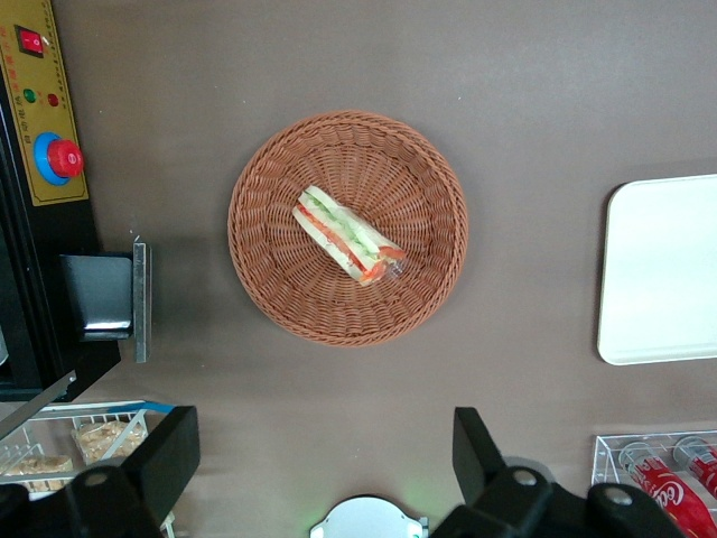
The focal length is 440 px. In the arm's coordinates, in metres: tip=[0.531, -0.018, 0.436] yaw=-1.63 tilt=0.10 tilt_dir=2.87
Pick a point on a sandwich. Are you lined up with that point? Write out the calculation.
Sandwich: pixel (344, 235)
Where the gripper would land: (355, 243)
Offset right in the image ≈ -0.012 m
Offset up in the image ≈ 0.005 m
Image right, in the arm's axes = (cos(yaw), sin(yaw)) = (cos(-1.63), sin(-1.63)) = (-0.059, -0.998)
Image up, in the arm's axes = (-sin(yaw), cos(yaw)) = (0.998, -0.059)
Move = offset right × image right + offset up × image up = -0.012 × (-0.059, -0.998) + 0.005 × (0.998, -0.059) = (0.006, 0.012) m
New position = tip + move = (0.531, -0.018) + (0.006, 0.012) = (0.537, -0.006) m
Length of the move = √(0.006² + 0.012²) = 0.013 m
Lined up (within 0.02 m)? 0.013 < 0.02, so yes
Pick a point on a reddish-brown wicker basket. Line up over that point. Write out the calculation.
Reddish-brown wicker basket: pixel (431, 287)
Where the gripper would land: (355, 243)
Offset right in the image ≈ 0.097 m
Offset up in the image ≈ -0.073 m
Image right, in the arm's axes = (cos(yaw), sin(yaw)) = (cos(-1.63), sin(-1.63)) = (-0.059, -0.998)
Image up, in the arm's axes = (-sin(yaw), cos(yaw)) = (0.998, -0.059)
Move = offset right × image right + offset up × image up = 0.097 × (-0.059, -0.998) + (-0.073) × (0.998, -0.059) = (-0.079, -0.092) m
New position = tip + move = (0.531, -0.018) + (-0.079, -0.092) = (0.452, -0.110) m
Length of the move = √((-0.079)² + (-0.092)²) = 0.121 m
Lined up to begin with (within 0.02 m)? 0.121 ≥ 0.02, so no
